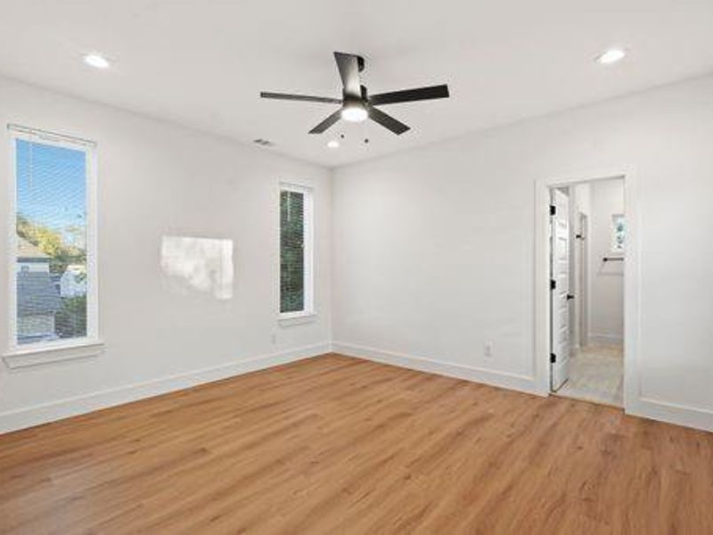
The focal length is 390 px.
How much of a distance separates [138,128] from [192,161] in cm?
59

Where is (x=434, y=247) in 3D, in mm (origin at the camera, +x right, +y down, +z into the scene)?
(970, -250, 4801)

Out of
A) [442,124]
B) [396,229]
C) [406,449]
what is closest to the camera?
[406,449]

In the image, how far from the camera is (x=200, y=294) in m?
4.38

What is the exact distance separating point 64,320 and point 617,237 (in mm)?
7508

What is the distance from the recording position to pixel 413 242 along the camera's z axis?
5021mm

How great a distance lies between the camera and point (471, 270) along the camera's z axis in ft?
14.6

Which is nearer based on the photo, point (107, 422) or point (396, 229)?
point (107, 422)

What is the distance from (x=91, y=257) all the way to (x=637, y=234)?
4.91m

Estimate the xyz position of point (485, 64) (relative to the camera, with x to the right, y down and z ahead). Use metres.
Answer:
(0.97, -1.52, 2.89)

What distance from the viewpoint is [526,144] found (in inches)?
159

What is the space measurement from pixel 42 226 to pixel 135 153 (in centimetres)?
106

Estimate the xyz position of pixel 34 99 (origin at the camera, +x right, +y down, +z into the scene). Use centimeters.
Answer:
(-269, -140, 323)

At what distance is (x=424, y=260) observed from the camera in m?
4.90

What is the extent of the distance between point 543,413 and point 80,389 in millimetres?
4166

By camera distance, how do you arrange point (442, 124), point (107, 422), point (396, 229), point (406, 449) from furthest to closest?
1. point (396, 229)
2. point (442, 124)
3. point (107, 422)
4. point (406, 449)

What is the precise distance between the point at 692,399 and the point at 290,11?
4155 millimetres

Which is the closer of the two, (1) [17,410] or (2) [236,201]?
(1) [17,410]

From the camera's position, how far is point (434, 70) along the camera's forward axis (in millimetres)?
2972

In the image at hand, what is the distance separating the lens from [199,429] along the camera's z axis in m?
3.17

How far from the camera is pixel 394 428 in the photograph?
3181mm

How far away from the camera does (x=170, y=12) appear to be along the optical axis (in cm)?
231

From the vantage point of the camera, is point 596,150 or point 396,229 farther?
point 396,229
